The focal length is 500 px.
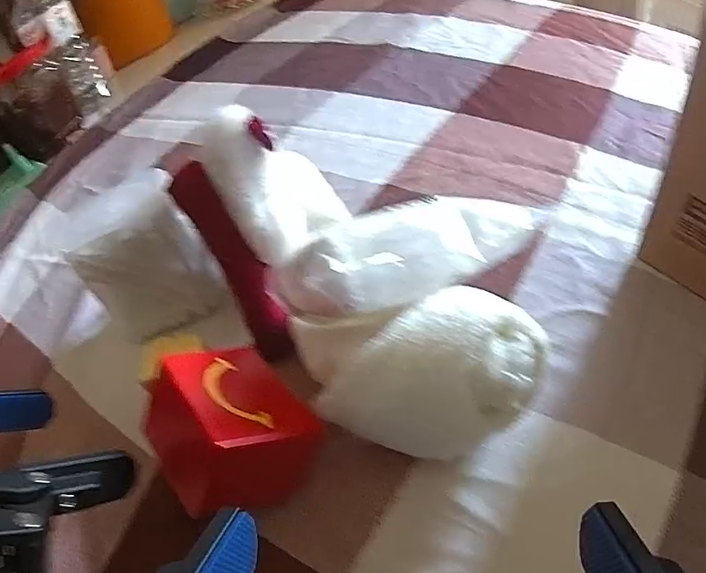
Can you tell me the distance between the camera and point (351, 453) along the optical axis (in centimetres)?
19.9

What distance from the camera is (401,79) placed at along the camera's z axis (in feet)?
1.342

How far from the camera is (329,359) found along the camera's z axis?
17.8 cm

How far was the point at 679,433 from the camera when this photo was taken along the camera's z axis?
173mm

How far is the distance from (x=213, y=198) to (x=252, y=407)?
0.307 ft

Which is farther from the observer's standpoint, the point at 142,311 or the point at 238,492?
the point at 142,311

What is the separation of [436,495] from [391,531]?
0.075ft

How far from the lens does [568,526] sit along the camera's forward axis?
0.160m

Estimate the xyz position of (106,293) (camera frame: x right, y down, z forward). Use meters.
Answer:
(-0.127, -0.001, 0.236)

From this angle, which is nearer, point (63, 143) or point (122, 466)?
point (122, 466)

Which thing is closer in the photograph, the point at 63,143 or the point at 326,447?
the point at 326,447

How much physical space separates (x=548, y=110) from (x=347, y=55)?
0.216m

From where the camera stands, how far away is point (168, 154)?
398mm

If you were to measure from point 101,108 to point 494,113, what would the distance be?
45.5cm

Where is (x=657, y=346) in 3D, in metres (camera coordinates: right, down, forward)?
(0.142, 0.024, 0.203)

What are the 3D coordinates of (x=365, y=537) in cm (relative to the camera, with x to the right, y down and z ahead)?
(0.3, 9.5, 17.5)

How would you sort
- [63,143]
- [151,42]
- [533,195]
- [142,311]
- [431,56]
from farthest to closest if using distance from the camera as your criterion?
[151,42] > [63,143] > [431,56] > [533,195] > [142,311]

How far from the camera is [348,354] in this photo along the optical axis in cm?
17.1

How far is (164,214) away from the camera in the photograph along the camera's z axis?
22.0 cm

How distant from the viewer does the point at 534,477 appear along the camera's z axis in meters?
0.176

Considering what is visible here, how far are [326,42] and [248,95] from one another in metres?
0.123

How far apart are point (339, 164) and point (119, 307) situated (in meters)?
0.169

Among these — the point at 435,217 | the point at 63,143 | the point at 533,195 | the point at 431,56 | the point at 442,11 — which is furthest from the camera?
the point at 442,11
